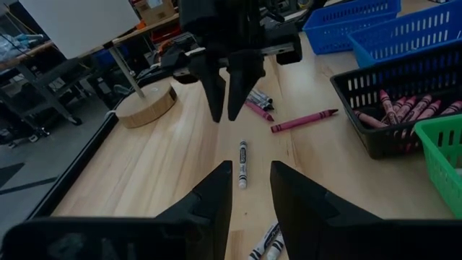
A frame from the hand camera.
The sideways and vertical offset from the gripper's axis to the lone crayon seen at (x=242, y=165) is 0.1 cm right and 8.6 cm down.
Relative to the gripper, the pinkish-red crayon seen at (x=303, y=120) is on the right.
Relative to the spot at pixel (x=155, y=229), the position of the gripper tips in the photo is higher.
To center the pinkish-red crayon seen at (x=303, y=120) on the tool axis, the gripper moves 8.6 cm right and 3.8 cm down.
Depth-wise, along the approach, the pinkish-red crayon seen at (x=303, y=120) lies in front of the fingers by 20.8 cm.
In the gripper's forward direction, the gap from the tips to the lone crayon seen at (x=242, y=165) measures 16.8 cm.
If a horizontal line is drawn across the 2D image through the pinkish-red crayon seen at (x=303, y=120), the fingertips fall below it.
